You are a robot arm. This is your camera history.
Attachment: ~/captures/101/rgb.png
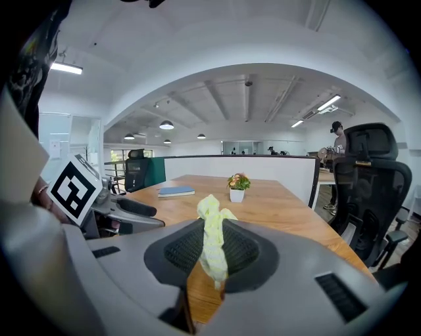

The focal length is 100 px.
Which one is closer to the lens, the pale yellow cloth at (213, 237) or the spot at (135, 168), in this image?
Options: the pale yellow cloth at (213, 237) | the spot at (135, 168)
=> the pale yellow cloth at (213, 237)
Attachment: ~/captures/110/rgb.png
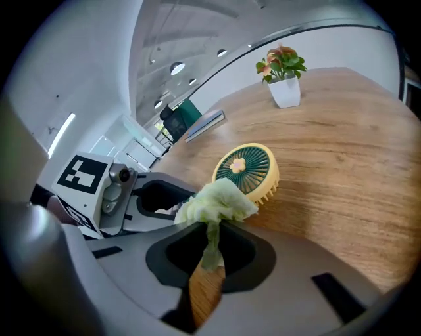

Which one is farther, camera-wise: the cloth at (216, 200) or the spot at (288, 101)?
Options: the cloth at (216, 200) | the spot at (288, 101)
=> the spot at (288, 101)
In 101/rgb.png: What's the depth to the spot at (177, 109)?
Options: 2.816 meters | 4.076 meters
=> 4.076 meters
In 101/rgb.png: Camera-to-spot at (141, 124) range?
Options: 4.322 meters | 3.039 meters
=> 4.322 meters
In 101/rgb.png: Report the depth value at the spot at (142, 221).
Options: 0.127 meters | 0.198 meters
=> 0.127 meters
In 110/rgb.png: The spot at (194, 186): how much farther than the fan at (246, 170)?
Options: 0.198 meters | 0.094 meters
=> 0.094 meters
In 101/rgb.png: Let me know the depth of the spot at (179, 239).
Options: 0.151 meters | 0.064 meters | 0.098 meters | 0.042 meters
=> 0.064 meters
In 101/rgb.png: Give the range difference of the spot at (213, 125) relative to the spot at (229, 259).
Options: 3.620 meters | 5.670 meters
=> 5.670 meters
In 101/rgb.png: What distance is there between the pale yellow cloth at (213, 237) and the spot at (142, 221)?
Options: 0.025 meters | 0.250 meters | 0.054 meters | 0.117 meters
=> 0.117 meters
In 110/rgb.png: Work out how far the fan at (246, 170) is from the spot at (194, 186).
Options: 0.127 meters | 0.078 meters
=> 0.127 meters
